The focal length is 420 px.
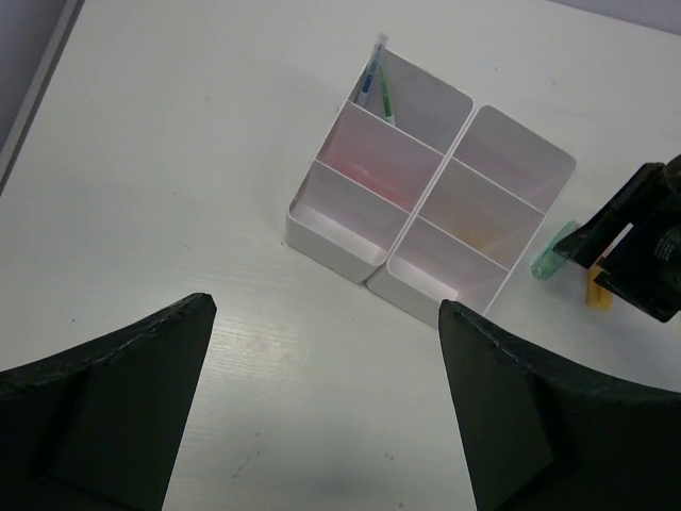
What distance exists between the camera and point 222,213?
41.4cm

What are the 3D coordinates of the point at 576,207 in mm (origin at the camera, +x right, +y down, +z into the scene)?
(277, -61, 487)

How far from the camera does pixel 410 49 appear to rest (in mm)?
515

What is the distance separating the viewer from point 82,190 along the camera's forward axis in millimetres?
397

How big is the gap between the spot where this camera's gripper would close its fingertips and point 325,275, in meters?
0.26

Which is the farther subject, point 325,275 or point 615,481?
point 325,275

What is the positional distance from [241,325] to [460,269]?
0.21 metres

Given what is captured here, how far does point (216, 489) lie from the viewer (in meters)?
0.34

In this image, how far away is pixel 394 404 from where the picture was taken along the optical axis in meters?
0.39

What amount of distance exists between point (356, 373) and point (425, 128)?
0.771 feet

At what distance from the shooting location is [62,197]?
1.286 feet

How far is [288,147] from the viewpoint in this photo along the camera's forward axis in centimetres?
44.7

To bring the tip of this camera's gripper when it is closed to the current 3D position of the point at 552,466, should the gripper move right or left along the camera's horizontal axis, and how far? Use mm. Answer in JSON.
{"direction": "right", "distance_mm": 42}

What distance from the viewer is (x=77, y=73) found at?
1.415 feet

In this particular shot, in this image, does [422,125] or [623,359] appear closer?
[422,125]

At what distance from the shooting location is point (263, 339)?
15.18 inches

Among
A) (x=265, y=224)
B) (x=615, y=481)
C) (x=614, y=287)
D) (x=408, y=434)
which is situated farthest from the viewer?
(x=265, y=224)

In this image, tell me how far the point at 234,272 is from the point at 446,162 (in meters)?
0.22

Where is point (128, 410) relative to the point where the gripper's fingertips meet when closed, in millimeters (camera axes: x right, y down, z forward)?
(-42, 17, -56)

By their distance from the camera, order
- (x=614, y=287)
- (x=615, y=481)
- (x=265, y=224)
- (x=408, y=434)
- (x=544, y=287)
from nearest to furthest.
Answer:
(x=615, y=481) < (x=614, y=287) < (x=408, y=434) < (x=265, y=224) < (x=544, y=287)

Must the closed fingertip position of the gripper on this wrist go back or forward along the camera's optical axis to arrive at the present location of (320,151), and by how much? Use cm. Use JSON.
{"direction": "forward", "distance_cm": 19.8}

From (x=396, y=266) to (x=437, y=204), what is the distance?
73mm

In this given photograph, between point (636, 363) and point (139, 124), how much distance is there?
22.83 inches

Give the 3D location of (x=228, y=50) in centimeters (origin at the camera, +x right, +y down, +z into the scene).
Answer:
(-12.7, -23.6, 47.0)

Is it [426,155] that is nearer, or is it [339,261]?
[426,155]

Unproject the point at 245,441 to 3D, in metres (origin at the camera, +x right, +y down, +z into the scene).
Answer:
(-0.082, 0.157, 0.358)

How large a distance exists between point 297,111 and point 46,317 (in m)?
0.32
